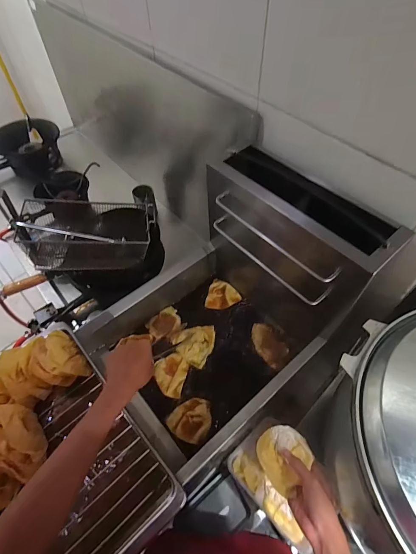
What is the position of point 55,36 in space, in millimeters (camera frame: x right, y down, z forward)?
(-629, -991, 1276)

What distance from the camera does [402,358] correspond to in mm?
519

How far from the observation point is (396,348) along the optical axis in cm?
53.2

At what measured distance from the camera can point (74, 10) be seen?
102.5 centimetres

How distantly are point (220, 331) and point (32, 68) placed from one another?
6.895 ft

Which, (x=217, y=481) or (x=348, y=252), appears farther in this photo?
(x=217, y=481)

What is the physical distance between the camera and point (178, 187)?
1246 millimetres

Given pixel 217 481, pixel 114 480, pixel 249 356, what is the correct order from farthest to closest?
pixel 217 481 > pixel 249 356 > pixel 114 480

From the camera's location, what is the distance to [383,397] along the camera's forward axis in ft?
1.594

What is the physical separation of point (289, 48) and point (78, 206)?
0.948 meters

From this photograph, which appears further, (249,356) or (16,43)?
(16,43)

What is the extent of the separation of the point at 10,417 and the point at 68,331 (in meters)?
0.192

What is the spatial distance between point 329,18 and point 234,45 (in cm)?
48.5

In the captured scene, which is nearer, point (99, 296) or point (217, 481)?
point (217, 481)

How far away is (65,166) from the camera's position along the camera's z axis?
58.87 inches

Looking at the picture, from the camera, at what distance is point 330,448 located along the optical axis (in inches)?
25.29

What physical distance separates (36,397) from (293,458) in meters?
0.472

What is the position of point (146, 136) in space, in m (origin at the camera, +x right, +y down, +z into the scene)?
(-0.316, -0.724, 1.593)

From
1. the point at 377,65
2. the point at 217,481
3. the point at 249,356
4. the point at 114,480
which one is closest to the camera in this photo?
the point at 377,65

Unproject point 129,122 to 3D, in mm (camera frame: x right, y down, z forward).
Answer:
(-396, -778, 1555)

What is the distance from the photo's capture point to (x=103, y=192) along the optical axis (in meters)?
1.714

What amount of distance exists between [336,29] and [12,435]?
835 mm

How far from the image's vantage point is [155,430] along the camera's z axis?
64.3 centimetres
